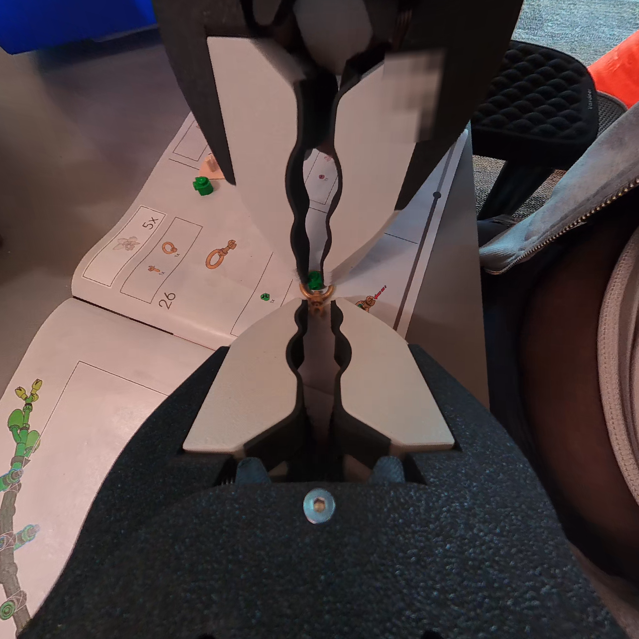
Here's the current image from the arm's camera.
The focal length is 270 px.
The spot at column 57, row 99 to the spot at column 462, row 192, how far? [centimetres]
The Euclidean distance from the spot at column 57, row 99 to the spot at column 462, row 192 measures 27.2 centimetres.
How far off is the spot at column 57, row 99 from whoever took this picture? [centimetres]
Along the camera's viewing axis, the spot at column 57, row 99 is 17.8 centimetres out.
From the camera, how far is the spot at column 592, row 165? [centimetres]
The camera sees the spot at column 592, row 165 at a depth of 15.7 centimetres.
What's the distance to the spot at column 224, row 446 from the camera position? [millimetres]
From where the picture was taken, the spot at column 224, row 446 is about 64 millimetres away.
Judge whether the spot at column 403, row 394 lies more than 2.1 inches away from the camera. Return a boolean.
True
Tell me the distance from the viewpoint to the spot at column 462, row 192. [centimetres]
The spot at column 462, row 192 sits 16.8 centimetres from the camera.
